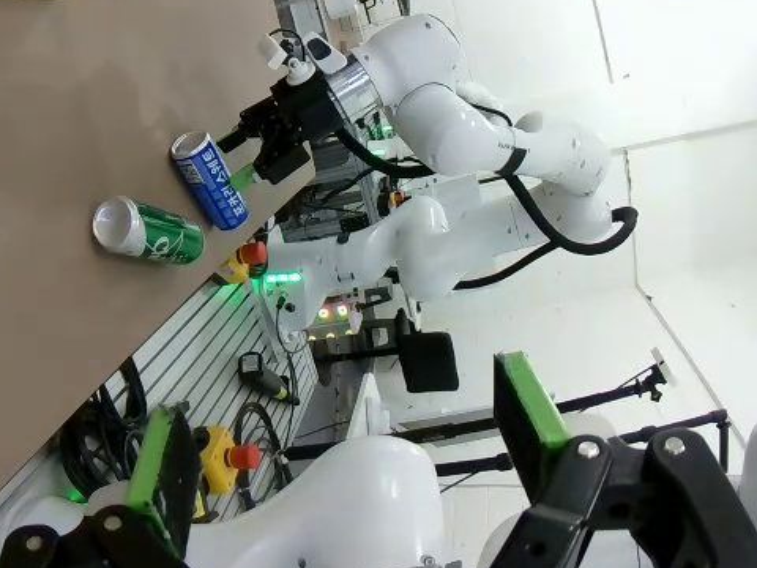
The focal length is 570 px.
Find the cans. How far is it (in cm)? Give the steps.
Position in the image: (212, 179)
Endpoints: (189, 192), (229, 172)
Apparent size = sqrt((229 - 189)^2 + (192 - 172)^2) = 45 px
Real size ≈ 5.7 cm
Depth = focal length * real size / apparent size = 570 * 5.7 / 45 = 72.2 cm
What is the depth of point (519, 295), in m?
5.330
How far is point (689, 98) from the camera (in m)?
4.105
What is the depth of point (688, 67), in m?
4.004
